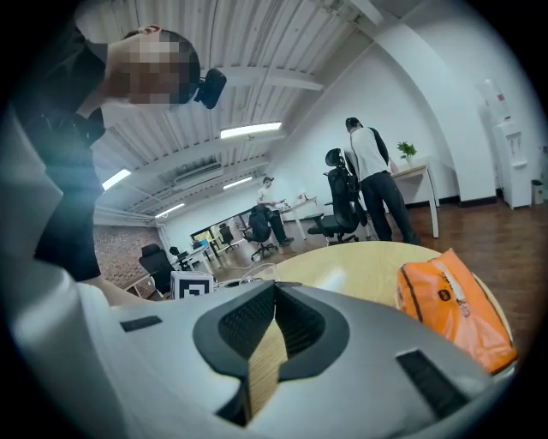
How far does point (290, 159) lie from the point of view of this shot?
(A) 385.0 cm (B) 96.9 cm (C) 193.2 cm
(A)
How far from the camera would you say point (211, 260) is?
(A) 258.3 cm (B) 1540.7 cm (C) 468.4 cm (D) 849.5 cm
(C)
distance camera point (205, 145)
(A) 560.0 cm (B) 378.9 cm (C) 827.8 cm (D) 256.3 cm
(D)
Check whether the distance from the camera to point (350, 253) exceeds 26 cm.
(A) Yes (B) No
(A)
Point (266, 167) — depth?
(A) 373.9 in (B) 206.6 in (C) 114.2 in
(B)
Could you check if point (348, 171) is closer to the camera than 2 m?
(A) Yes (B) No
(A)
